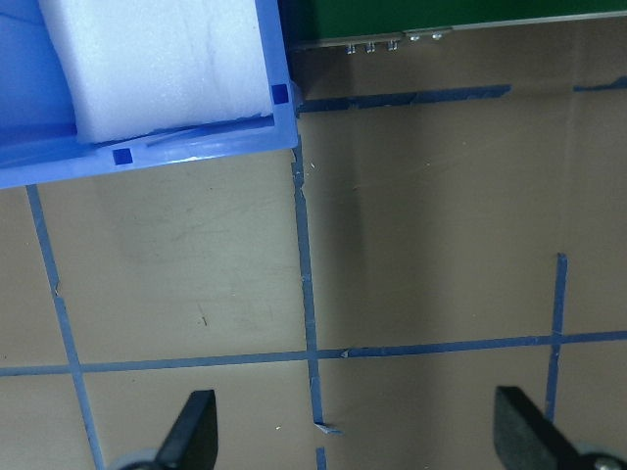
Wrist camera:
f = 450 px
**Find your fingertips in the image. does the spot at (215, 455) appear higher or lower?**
lower

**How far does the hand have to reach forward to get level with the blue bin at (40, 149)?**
174 mm

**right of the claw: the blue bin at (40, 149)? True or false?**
false

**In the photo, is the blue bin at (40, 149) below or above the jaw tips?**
above

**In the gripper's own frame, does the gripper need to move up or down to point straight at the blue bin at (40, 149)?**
up

